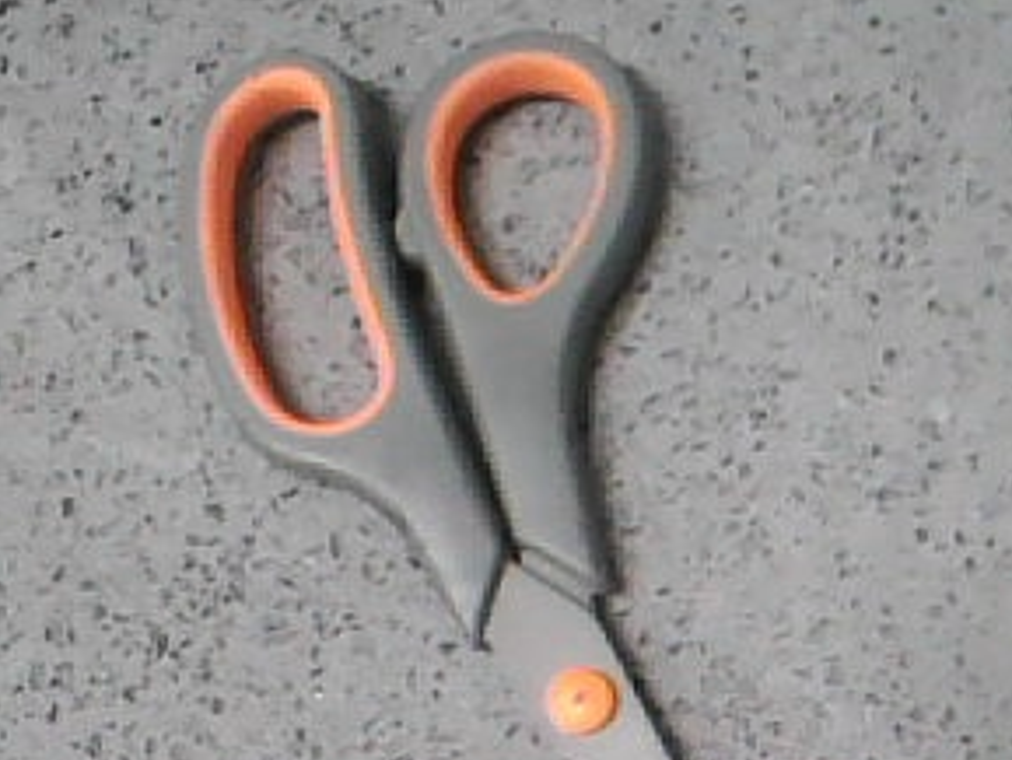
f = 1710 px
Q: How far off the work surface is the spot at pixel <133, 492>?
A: Its height is 0.0 cm.
